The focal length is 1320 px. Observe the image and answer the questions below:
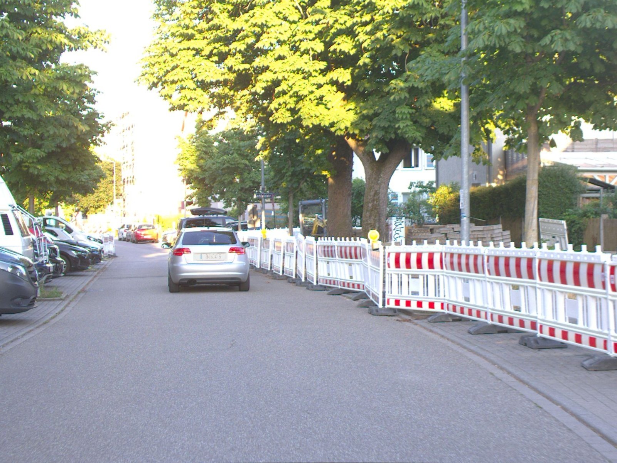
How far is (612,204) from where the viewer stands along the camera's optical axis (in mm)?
32967

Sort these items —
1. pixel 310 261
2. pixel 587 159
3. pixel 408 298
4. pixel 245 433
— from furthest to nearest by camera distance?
pixel 587 159 → pixel 310 261 → pixel 408 298 → pixel 245 433

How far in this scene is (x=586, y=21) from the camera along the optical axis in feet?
64.3

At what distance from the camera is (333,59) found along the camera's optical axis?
34.6m

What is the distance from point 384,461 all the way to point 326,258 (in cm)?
2196

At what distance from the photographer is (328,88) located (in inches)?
1365

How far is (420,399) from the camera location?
420 inches

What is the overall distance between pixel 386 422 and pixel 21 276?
35.8ft

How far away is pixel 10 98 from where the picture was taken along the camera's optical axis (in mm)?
25853

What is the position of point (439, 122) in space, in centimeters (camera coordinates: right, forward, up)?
(350, 3540, 289)

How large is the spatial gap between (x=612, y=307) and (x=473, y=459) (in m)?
5.30

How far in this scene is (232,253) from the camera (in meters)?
27.7

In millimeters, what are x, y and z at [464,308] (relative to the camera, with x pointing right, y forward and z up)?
(2208, 18735, -1080)

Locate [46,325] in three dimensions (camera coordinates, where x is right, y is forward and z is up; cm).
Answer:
(-378, 1912, -134)

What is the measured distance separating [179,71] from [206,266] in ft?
32.5

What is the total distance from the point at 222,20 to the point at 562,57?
53.5 ft

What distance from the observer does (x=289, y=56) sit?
39351 millimetres

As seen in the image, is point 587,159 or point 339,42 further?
point 587,159

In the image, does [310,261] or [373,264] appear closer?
[373,264]

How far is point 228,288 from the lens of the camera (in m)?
27.7

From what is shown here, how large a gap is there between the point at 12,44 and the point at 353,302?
313 inches

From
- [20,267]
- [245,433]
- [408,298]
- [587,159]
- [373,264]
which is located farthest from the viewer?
[587,159]

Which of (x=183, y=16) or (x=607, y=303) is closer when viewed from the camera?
(x=607, y=303)
